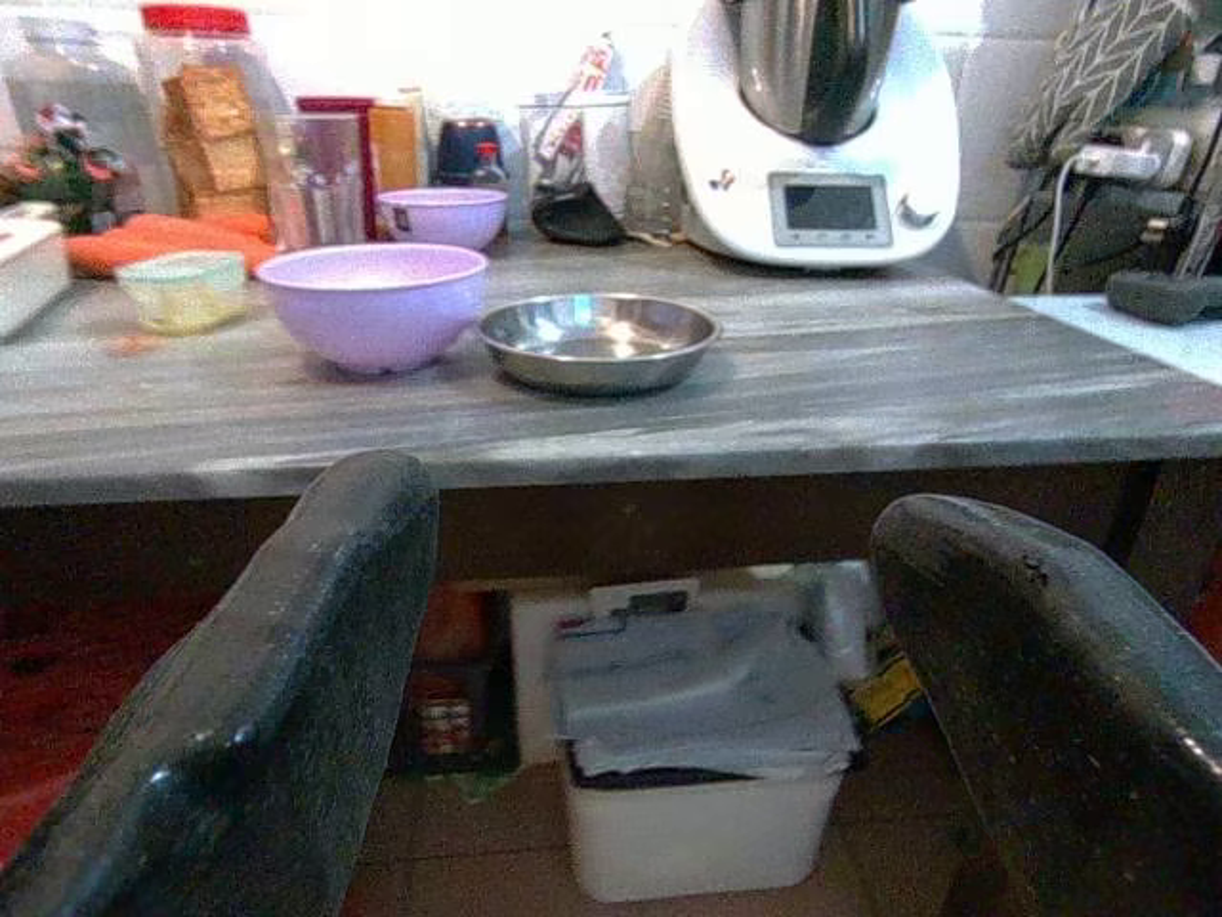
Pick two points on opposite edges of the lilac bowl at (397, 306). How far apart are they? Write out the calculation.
Physical span ≈ 12.1 cm
Opposite edges: (278, 314), (480, 302)
Apparent span = √((480 - 278)² + (314 - 302)²) = 202 px
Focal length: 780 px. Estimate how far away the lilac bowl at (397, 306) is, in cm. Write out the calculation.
Distance = focal length × physical span / apparent span = 780 × 12.1 / 202 = 46.7 cm
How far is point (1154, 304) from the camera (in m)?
0.656
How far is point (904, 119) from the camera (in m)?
0.807
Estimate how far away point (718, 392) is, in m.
0.471
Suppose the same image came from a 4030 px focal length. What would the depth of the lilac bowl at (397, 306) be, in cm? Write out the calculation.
Distance = focal length × physical span / apparent span = 4030 × 12.1 / 202 = 241.4 cm
